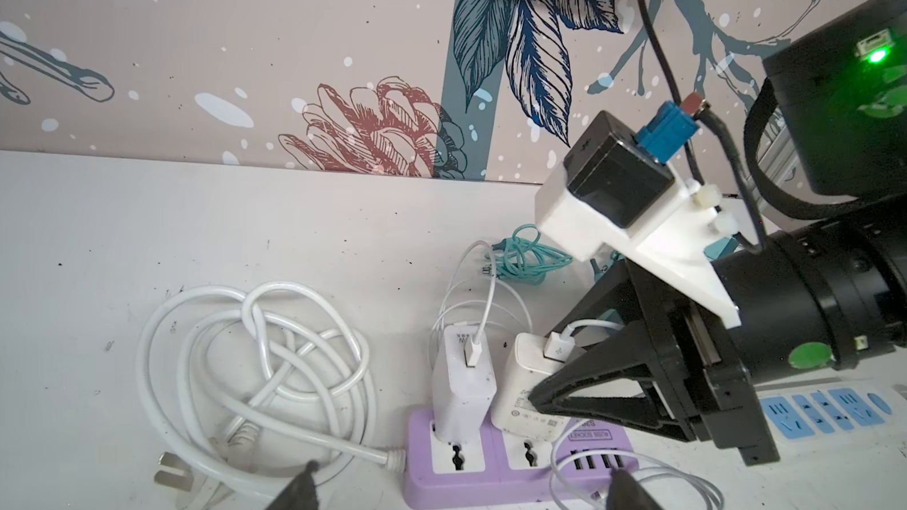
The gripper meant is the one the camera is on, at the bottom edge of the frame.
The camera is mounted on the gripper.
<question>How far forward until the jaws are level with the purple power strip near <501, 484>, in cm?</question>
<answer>About 9.4 centimeters, forward only.</answer>
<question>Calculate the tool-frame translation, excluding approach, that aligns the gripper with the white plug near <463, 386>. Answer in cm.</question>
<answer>It's 0.3 centimeters right and 6.8 centimeters down in the gripper's frame.</answer>
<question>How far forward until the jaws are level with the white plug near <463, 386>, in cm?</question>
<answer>About 10.6 centimeters, forward only.</answer>
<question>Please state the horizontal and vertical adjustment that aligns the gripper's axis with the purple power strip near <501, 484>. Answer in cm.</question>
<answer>Move 2.6 centimeters right and 13.1 centimeters down.</answer>
